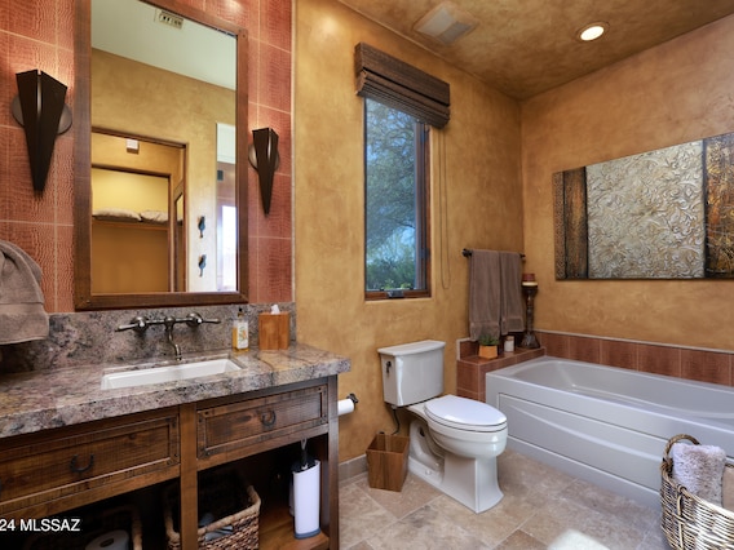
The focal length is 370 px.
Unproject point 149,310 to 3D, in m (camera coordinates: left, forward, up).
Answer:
(0.91, 1.58, -0.15)

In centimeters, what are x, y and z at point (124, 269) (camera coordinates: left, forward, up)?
(99, 155, 2)

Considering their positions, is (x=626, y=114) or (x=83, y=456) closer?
(x=83, y=456)

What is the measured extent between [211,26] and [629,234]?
117 inches

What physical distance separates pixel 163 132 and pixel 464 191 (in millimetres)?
2039

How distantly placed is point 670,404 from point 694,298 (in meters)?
0.73

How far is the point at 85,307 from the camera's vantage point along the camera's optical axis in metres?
1.46

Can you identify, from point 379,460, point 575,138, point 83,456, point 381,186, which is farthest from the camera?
point 575,138

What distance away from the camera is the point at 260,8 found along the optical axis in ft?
6.15

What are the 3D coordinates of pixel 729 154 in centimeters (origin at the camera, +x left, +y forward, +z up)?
(-228, 221, 76)

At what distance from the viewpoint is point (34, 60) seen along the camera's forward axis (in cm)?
141

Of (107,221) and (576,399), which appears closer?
(107,221)

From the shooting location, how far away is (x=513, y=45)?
2.54 meters

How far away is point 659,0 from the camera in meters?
2.10

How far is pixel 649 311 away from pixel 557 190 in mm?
1190

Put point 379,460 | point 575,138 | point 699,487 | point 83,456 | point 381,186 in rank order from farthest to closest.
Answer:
point 575,138 > point 381,186 > point 379,460 > point 699,487 > point 83,456

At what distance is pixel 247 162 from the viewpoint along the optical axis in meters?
1.83

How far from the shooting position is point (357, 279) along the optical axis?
2223mm

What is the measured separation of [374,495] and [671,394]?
206 centimetres

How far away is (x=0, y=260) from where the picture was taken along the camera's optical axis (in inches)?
45.3

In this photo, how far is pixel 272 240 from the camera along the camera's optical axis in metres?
1.90

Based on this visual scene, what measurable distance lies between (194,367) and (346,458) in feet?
3.70

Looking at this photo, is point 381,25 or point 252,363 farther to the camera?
point 381,25
